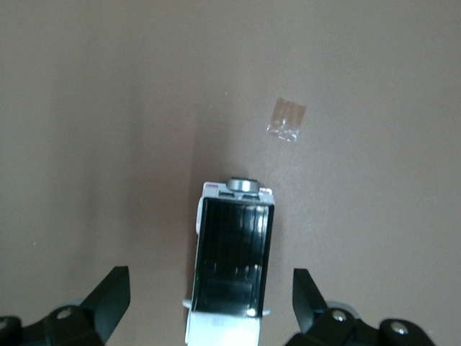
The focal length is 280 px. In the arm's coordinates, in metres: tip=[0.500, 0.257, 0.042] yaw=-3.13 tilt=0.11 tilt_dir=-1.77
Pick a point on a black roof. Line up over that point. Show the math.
Black roof: pixel (232, 270)
Spot straight below the gripper: (214, 271)
Offset right in the image ≈ 0.011 m
Offset up in the image ≈ 0.001 m
Image right, in the arm's axes = (cos(yaw), sin(yaw)) = (cos(-3.13), sin(-3.13)) = (-1.000, -0.012)
Image up, in the arm's axes = (-sin(yaw), cos(yaw)) = (0.012, -1.000)
Move = offset right * image right + offset up * image up = 0.011 * (-1.000, -0.012) + 0.001 * (0.012, -1.000) = (-0.011, -0.001) m
Goal = tip + move = (0.500, 0.257) + (-0.011, -0.001) = (0.489, 0.256) m
Length of the move = sqrt((-0.011)^2 + (-0.001)^2) = 0.011 m
Lined up to begin with (within 0.02 m)? 0.011 < 0.02, so yes
